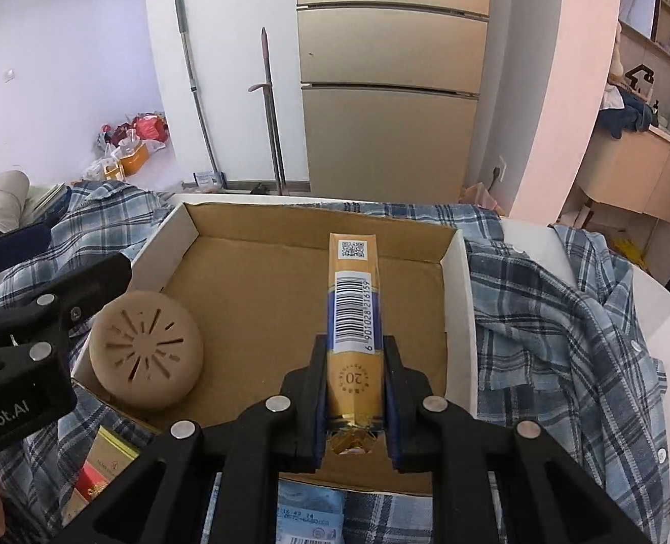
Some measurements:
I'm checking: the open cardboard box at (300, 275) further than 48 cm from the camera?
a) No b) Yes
a
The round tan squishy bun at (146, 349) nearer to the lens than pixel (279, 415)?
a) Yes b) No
b
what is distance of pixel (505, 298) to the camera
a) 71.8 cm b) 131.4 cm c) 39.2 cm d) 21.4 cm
d
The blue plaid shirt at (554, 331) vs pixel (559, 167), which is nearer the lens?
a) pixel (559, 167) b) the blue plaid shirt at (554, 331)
b
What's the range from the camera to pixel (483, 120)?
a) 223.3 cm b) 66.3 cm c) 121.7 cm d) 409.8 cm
c
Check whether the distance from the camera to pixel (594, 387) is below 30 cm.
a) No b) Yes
b
